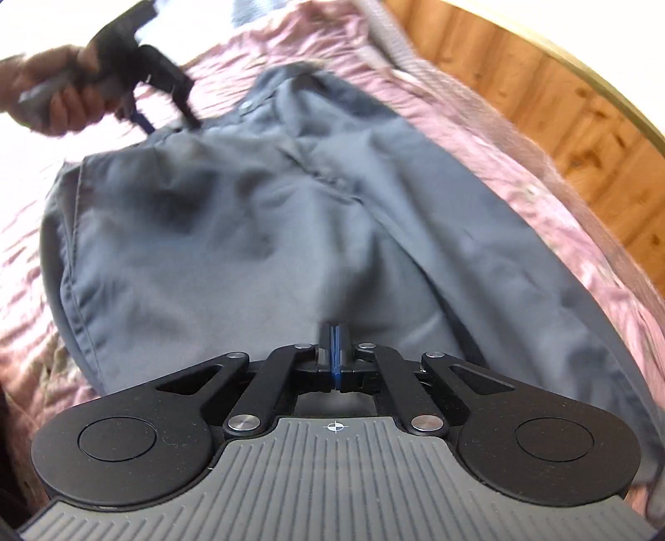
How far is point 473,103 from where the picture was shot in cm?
41.0

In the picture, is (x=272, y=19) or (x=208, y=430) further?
(x=272, y=19)

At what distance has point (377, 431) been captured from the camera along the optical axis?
2.09 inches

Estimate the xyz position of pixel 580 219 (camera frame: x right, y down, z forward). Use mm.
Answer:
(363, -59, 360)

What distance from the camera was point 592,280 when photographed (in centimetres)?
32.3

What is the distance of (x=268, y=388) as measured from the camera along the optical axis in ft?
0.224

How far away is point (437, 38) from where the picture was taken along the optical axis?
16.41 inches

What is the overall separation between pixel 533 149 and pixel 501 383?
1.490 ft

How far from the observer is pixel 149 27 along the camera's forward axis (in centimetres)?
53.5

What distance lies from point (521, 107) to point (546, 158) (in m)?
0.088

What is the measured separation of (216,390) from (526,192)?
467mm

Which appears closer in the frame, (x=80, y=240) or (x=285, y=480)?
(x=285, y=480)

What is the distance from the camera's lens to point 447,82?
41.4 centimetres

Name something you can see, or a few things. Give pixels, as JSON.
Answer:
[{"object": "trousers", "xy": [258, 232]}]

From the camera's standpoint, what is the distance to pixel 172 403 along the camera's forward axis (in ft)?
0.186

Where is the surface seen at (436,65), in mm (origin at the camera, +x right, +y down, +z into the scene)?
(170, -343, 452)

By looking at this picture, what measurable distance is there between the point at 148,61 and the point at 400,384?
13.56 inches

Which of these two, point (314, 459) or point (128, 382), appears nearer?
point (314, 459)
